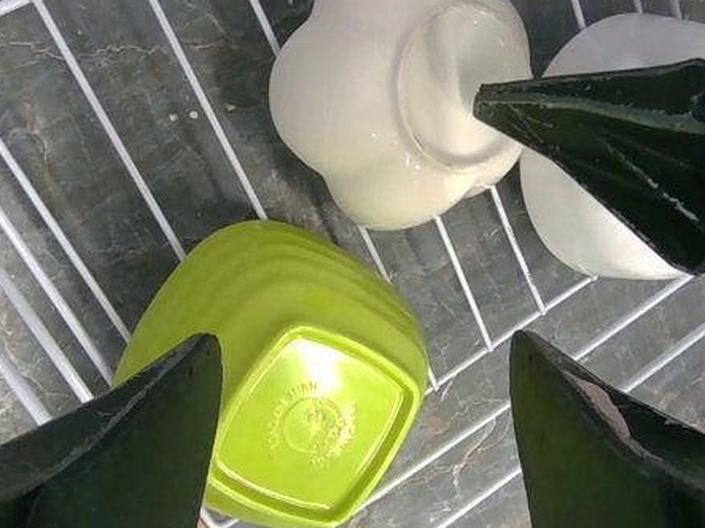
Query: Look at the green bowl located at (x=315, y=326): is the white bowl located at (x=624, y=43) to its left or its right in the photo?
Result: right
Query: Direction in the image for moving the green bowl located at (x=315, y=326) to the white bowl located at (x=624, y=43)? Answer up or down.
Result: up
